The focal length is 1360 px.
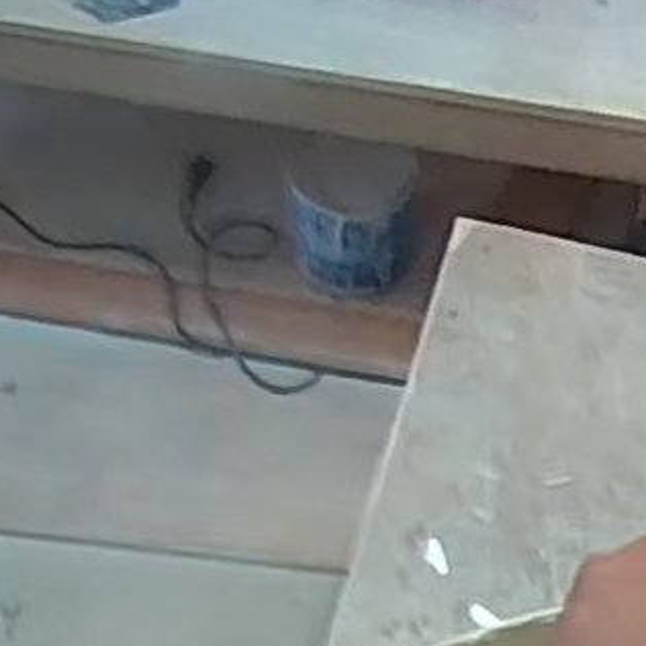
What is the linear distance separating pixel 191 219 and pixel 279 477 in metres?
0.37

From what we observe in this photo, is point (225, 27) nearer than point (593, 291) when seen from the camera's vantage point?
No

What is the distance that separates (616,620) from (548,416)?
43.0cm

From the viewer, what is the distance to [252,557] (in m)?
1.59

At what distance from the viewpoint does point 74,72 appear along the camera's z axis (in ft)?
4.43

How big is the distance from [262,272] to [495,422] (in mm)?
888

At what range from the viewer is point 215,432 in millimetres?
1670

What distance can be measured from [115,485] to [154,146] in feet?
1.39

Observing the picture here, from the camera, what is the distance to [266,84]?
1.32m

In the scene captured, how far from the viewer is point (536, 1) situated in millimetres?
1326

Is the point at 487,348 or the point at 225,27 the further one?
the point at 225,27

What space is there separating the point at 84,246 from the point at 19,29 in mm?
512

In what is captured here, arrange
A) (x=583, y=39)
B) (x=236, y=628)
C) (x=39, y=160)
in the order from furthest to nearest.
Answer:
1. (x=39, y=160)
2. (x=236, y=628)
3. (x=583, y=39)

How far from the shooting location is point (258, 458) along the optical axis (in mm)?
1652

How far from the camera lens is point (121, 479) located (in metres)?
1.65

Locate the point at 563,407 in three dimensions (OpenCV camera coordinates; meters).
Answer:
(0.158, 0.055, 0.892)

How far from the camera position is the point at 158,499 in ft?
5.35

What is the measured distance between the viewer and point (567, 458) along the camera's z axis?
2.848 feet

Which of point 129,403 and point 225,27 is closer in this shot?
point 225,27

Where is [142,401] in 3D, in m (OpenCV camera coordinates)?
(-0.219, 0.094, 1.683)

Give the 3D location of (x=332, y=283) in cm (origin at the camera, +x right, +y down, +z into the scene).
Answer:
(1.2, -5.0, 168.8)

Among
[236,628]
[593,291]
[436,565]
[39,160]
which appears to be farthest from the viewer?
[39,160]

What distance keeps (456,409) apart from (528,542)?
100 millimetres
